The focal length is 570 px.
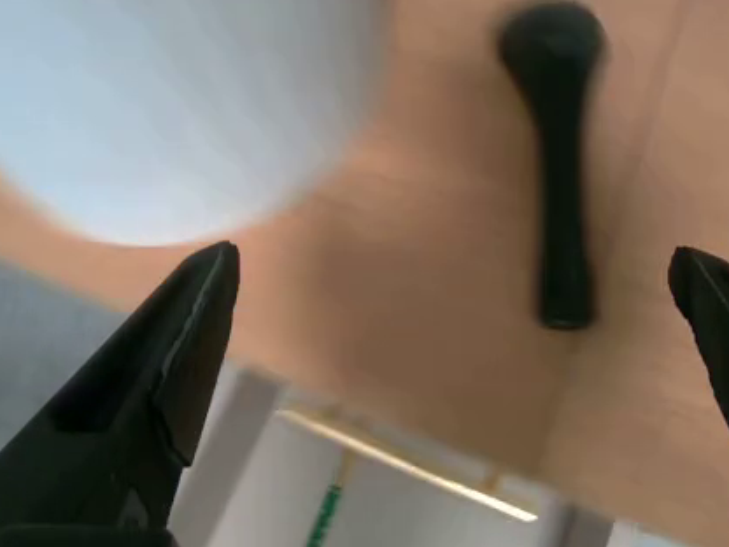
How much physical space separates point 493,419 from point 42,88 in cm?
16.7

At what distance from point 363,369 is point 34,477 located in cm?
14.5

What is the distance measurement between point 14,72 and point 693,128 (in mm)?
245

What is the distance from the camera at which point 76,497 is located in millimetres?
70

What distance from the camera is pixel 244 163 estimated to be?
211mm

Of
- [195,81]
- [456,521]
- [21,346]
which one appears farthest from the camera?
[21,346]

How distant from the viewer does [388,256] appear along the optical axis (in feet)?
0.735

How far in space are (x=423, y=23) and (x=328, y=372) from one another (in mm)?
166

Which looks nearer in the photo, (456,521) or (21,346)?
(456,521)

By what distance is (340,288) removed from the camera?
222mm

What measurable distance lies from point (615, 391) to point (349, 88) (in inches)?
5.97

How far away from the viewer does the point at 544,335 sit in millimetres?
208

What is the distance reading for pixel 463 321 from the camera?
0.212m

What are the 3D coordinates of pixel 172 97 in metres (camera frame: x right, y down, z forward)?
(-0.055, -0.051, 0.170)

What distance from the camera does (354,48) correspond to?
213 mm

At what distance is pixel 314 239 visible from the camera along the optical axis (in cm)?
23.0

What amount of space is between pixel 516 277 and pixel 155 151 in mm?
133

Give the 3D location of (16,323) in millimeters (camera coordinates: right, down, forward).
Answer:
(-611, 89, 1066)

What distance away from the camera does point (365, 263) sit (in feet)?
0.735

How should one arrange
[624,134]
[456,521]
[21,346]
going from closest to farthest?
[624,134]
[456,521]
[21,346]

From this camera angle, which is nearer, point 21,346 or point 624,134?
point 624,134

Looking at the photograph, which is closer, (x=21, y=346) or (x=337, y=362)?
(x=337, y=362)

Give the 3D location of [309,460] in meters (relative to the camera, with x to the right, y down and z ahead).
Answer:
(-0.056, 0.196, 0.607)
